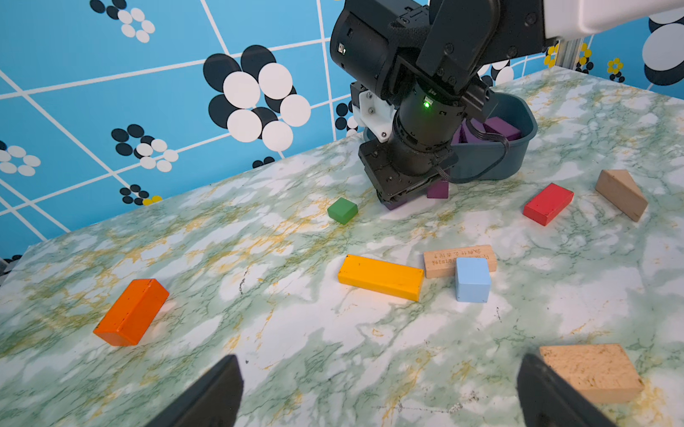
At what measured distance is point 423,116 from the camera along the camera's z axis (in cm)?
21.9

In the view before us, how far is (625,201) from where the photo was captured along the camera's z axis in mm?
300

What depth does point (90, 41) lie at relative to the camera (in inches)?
15.93

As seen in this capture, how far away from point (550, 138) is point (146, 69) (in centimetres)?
63.1

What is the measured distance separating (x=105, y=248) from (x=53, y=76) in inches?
8.77

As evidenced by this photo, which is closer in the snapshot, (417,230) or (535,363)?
(535,363)

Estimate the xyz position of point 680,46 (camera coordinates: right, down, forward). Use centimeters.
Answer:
(64.9, -30.1, 46.4)

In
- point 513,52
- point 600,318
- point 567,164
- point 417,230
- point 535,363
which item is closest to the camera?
point 535,363

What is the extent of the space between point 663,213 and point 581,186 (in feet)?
0.282

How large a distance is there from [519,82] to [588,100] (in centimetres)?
15.2

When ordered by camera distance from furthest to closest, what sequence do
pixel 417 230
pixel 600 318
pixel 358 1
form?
pixel 417 230 → pixel 600 318 → pixel 358 1

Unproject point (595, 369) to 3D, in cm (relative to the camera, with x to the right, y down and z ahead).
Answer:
(18.5, 10.7, 18.8)

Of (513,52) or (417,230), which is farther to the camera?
(417,230)

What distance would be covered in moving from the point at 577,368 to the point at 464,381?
0.083 meters

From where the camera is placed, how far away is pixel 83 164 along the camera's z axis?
47.6 cm

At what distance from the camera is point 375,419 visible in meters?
0.227

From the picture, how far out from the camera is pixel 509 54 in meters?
0.153

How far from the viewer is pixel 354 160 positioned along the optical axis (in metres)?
0.507

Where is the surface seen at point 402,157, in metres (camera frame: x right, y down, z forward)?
(0.062, -0.053, 0.278)

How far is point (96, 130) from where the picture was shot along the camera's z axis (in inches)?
18.06

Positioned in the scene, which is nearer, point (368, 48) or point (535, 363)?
point (535, 363)

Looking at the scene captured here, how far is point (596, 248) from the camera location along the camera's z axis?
28.2cm

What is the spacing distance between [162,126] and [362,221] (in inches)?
13.87
